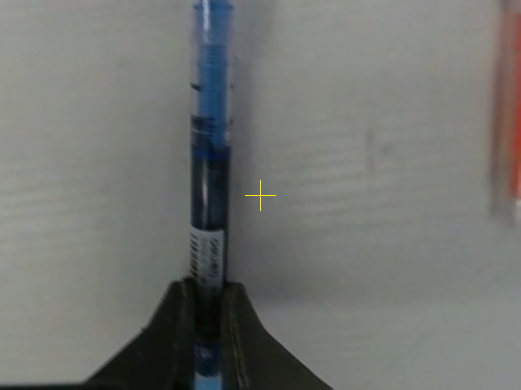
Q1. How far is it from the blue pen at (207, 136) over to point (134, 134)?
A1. roughly 2.2 cm

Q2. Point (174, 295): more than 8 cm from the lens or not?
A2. yes

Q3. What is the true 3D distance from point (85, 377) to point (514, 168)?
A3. roughly 13.4 cm

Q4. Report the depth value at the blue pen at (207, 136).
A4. roughly 12.4 cm

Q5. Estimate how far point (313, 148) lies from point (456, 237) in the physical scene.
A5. roughly 4.7 cm

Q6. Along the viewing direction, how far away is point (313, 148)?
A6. roughly 14.1 cm

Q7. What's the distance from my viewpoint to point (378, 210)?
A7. roughly 14.9 cm

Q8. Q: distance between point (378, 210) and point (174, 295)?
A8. roughly 5.9 cm

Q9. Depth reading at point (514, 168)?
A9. roughly 14.5 cm

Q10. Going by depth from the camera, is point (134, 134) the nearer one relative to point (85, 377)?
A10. yes

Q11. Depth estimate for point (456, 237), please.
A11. roughly 15.3 cm

